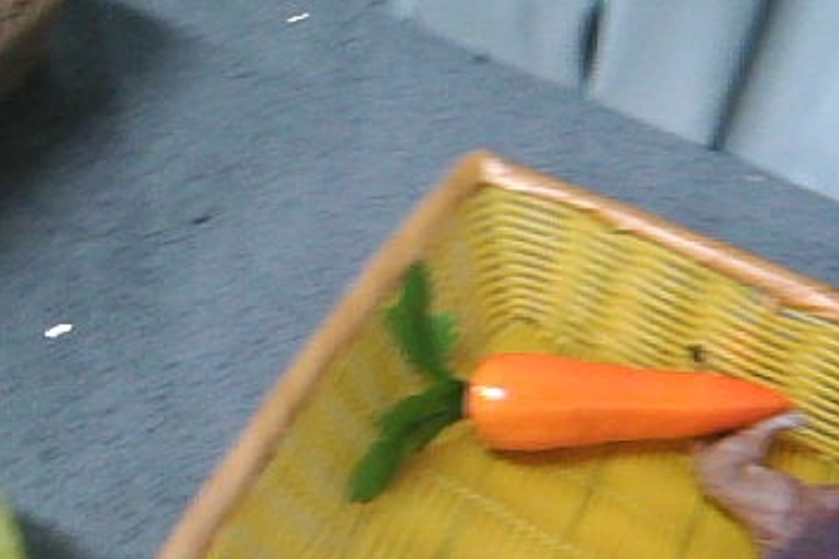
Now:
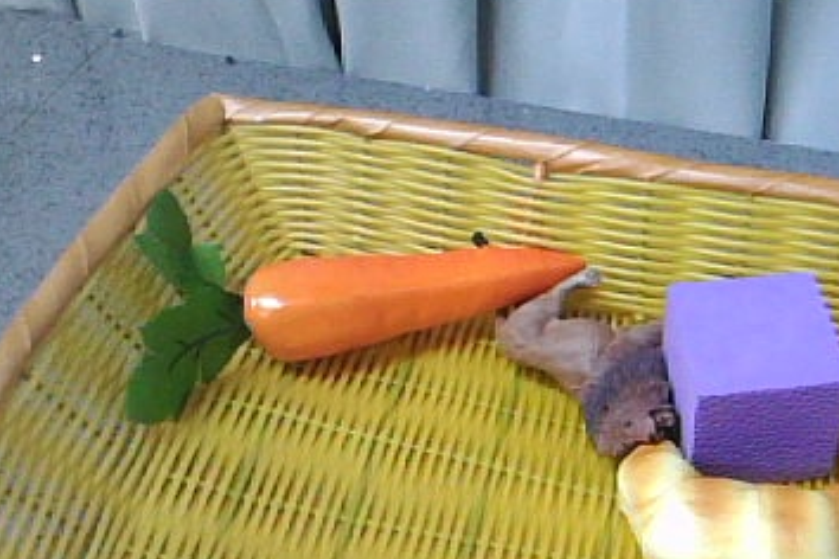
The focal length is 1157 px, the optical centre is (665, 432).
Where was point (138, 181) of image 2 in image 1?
[397, 249]
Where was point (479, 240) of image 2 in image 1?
[696, 353]
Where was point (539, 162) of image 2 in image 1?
[775, 295]
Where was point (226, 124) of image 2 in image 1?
[483, 186]
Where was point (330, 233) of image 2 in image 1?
[554, 307]
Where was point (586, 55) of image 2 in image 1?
[828, 138]
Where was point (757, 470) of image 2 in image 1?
out of view
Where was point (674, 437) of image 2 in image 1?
out of view
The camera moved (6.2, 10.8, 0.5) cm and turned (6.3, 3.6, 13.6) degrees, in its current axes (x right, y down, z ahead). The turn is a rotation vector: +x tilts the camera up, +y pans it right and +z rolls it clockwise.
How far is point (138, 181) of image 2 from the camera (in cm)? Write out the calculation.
Same point in image 1: (397, 249)
Lens distortion: small
Corrected for the turn = (397, 249) rotated by (-6.3, -3.6, -13.6) degrees = (301, 452)
Disparity in y = 452 − 181 = 271 px
Pixels from centre = 452 − 432 = 20 px
Depth = (focal length × move down − pixels from centre × move ahead) ÷ disparity = (1157 × 10.8 − 20 × 0.5) ÷ 271 = (12495.6 − 10) ÷ 271 = 12485.6 ÷ 271 = 46.1 cm
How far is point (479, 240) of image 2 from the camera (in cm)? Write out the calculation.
Same point in image 1: (696, 353)
Lens distortion: small
Corrected for the turn = (696, 353) rotated by (-6.3, -3.6, -13.6) degrees = (620, 483)
Disparity in y = 483 − 240 = 243 px
Pixels from centre = 483 − 432 = 51 px
Depth = (focal length × move down − pixels from centre × move ahead) ÷ disparity = (1157 × 10.8 − 51 × 0.5) ÷ 243 = (12495.6 − 25.5) ÷ 243 = 12470.1 ÷ 243 = 51.3 cm
